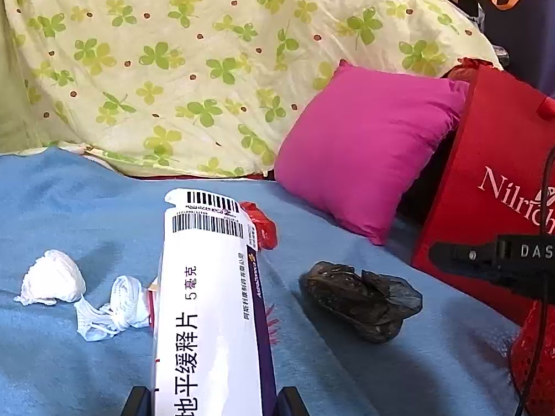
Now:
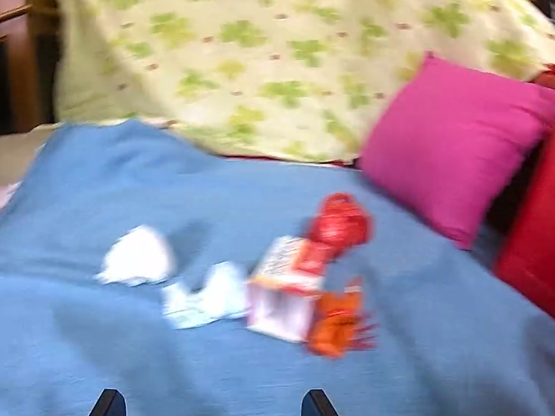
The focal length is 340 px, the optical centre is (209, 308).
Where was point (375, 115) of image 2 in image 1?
[288, 126]
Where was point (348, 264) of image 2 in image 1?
hidden
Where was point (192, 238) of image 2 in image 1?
[104, 259]
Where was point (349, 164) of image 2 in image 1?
[263, 176]
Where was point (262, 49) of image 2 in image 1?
[181, 70]
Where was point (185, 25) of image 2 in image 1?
[107, 50]
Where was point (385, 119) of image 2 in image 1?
[297, 128]
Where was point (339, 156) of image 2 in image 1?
[254, 169]
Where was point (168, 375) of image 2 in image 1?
[81, 384]
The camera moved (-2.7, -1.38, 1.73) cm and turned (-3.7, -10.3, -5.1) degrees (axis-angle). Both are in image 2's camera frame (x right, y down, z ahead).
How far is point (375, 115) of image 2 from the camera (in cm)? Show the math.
In image 1: (288, 126)
Lens distortion: too large to triangulate
Depth by eye ≈ 73.7 cm
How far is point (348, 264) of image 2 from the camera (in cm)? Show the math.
In image 1: hidden, so can't triangulate
Depth by eye ≈ 35.2 cm
